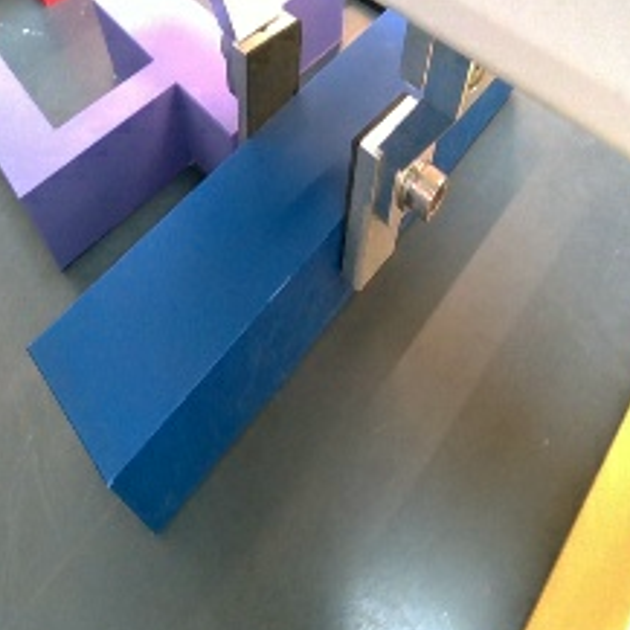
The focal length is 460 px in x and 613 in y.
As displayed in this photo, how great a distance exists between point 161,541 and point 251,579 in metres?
0.027

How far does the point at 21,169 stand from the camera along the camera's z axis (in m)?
0.146

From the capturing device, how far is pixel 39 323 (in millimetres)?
156

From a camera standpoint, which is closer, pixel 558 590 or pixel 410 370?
pixel 558 590

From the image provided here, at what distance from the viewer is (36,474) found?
0.134m

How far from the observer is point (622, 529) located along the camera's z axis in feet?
0.314

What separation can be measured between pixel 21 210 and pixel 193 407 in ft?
0.378

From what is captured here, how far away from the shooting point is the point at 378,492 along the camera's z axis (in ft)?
0.438

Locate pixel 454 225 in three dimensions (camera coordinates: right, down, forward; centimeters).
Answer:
(5.3, -2.6, 17.6)

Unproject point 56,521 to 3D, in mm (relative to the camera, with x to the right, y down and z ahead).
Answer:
(-75, 45, 128)

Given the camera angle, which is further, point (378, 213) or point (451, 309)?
point (451, 309)

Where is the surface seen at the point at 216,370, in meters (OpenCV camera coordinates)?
(-0.027, 0.011, 0.125)

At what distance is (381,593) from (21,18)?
11.00 inches

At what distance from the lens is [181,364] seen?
0.123 m

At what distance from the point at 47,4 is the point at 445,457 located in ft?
0.893

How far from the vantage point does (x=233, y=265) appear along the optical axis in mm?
137

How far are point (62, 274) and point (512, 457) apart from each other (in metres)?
0.162

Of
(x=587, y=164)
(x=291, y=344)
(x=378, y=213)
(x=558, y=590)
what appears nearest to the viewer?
(x=558, y=590)

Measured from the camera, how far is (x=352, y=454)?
138 mm

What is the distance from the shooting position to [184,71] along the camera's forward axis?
0.167m

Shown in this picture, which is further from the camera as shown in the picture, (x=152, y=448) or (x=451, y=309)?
(x=451, y=309)

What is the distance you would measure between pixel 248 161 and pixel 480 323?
0.090 metres

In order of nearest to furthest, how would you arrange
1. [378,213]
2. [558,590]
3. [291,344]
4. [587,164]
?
1. [558,590]
2. [378,213]
3. [291,344]
4. [587,164]
